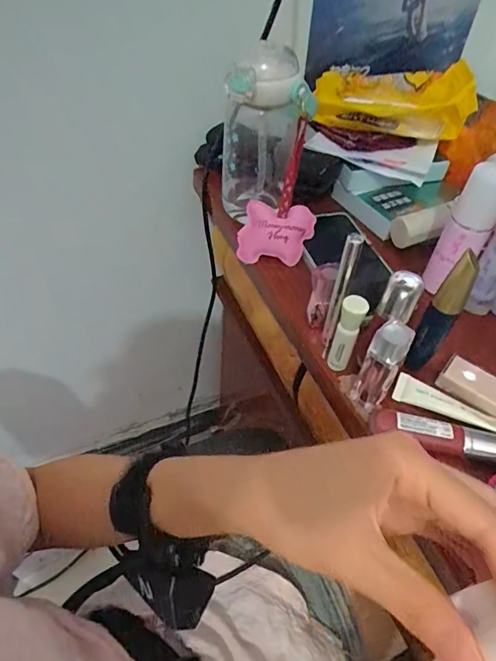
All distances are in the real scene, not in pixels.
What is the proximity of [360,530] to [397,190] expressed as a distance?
1.465 feet

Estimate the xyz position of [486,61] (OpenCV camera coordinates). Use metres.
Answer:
(0.370, -0.417, 0.669)

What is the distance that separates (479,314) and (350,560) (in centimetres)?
33.5

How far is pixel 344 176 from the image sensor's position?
0.508m

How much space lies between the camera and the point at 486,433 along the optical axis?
325mm

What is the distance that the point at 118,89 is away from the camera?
1.197 feet

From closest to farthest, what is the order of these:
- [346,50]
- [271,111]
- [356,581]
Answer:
[356,581] → [271,111] → [346,50]

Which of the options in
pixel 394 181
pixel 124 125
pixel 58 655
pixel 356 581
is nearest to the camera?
pixel 356 581

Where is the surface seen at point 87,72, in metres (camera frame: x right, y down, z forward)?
(-0.119, -0.192, 0.322)

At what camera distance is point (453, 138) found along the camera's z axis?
20.47 inches

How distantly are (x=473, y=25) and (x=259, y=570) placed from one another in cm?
76.8

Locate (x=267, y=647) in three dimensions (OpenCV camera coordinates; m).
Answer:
(0.017, 0.278, 0.378)

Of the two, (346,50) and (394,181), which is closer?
(394,181)

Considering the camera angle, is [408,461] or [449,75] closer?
[408,461]

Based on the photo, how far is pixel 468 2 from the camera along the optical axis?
1.934 ft

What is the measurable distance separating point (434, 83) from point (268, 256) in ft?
1.041

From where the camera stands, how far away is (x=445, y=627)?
147 millimetres

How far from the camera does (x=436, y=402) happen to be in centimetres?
34.4

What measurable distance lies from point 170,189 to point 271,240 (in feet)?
1.124

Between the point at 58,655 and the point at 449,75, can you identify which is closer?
the point at 58,655

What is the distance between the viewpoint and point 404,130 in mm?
514

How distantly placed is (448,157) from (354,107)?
0.440ft

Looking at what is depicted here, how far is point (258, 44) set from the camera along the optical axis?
0.406 meters
